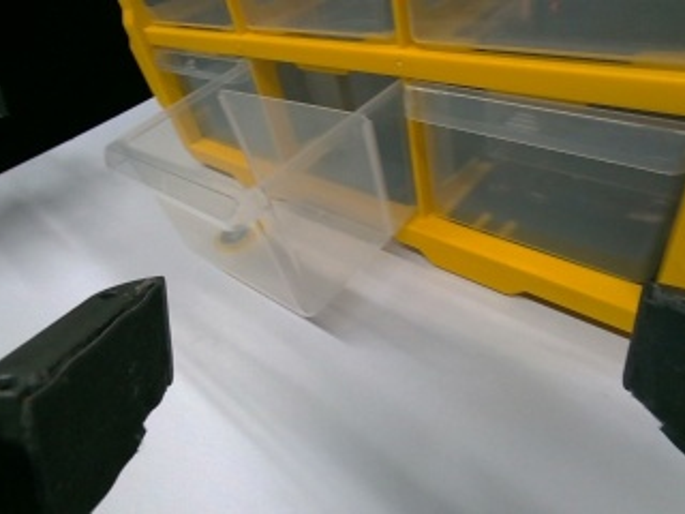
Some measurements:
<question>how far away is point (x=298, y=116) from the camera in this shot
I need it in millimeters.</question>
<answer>240</answer>
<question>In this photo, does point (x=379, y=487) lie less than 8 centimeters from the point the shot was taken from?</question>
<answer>no</answer>
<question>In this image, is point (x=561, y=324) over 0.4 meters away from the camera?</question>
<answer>no</answer>
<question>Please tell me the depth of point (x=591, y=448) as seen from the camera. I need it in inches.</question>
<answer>7.0</answer>
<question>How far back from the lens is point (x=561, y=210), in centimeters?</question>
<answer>20.2</answer>
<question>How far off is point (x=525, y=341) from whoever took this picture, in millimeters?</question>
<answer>218</answer>
